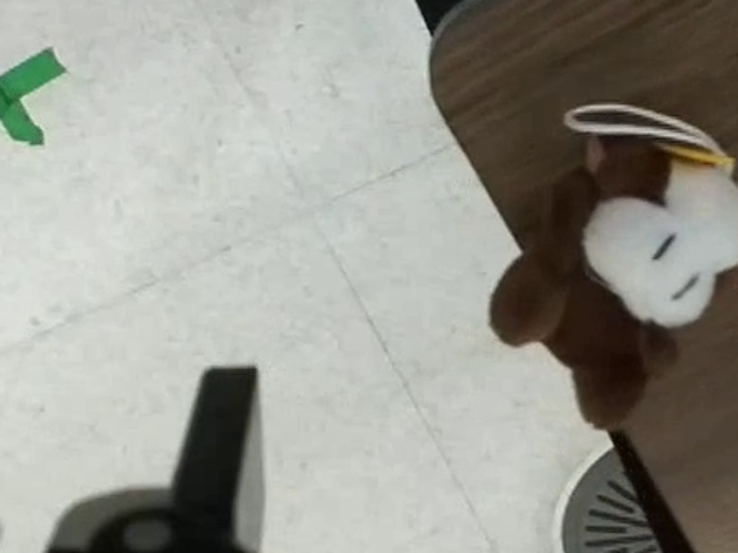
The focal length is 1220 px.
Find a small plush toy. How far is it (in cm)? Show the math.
Pixel: (652, 228)
Edge pixels: (534, 341), (707, 137)
Apparent size = √((707 − 534)² + (341 − 137)²) = 267 px
Actual size ≈ 6.5 cm
Depth = focal length × actual size / apparent size = 1220 × 6.5 / 267 = 29.7 cm
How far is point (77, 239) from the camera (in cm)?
107.1
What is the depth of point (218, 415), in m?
0.139
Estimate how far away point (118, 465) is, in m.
1.160
